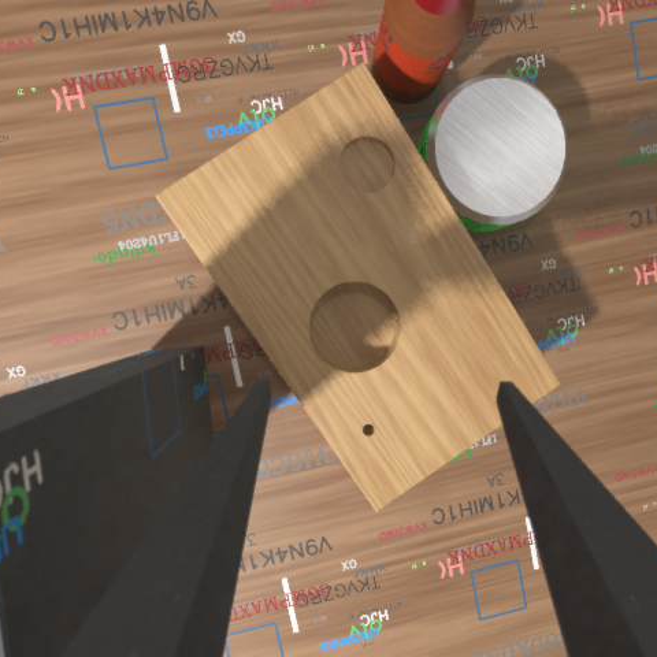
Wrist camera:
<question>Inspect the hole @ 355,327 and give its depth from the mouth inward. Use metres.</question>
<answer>about 0.017 metres</answer>
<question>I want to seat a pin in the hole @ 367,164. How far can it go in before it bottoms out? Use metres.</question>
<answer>about 0.004 metres</answer>
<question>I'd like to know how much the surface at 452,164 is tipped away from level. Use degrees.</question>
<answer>about 0°</answer>
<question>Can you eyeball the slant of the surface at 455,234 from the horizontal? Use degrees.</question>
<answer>about 0°</answer>
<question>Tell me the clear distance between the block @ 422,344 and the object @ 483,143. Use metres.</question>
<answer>about 0.006 metres</answer>
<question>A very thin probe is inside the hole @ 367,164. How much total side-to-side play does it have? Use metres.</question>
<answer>about 0.029 metres</answer>
